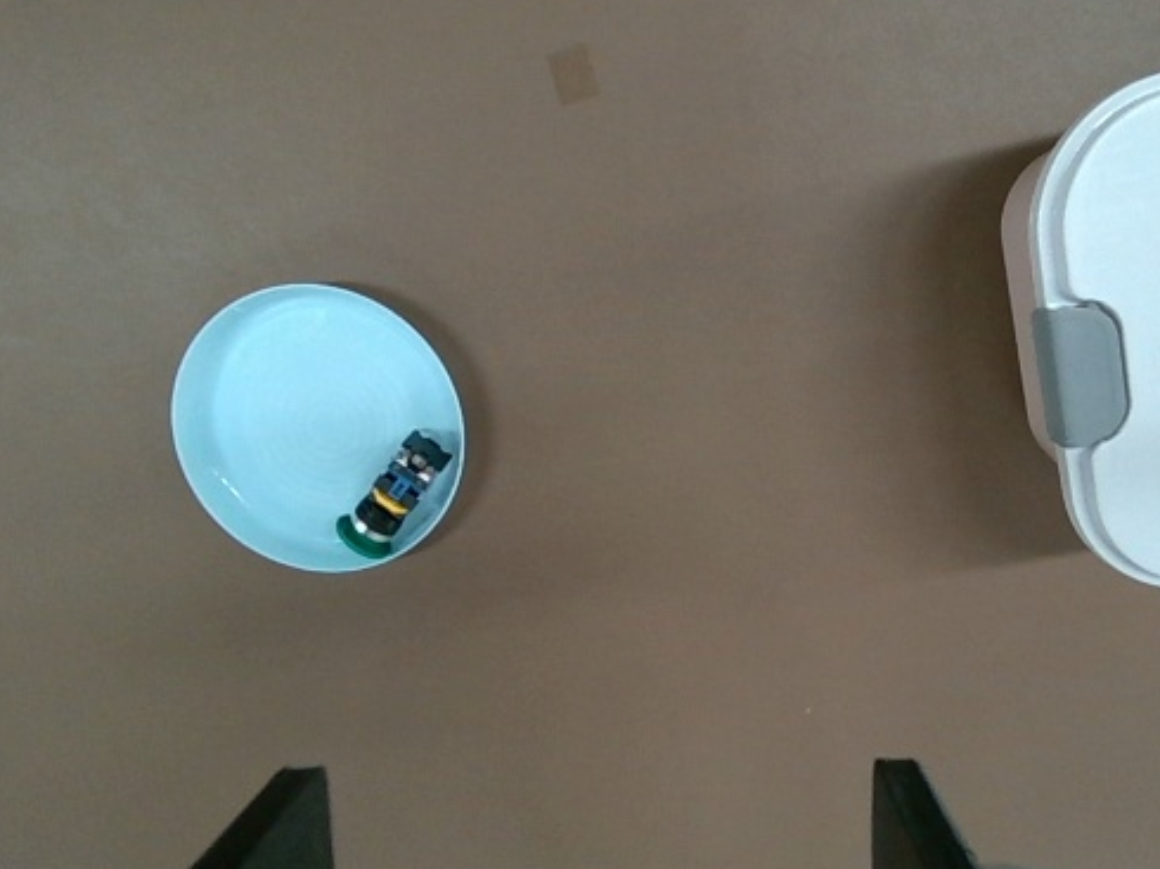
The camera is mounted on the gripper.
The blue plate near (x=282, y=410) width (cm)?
18.7cm.
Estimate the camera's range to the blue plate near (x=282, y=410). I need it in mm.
586mm.
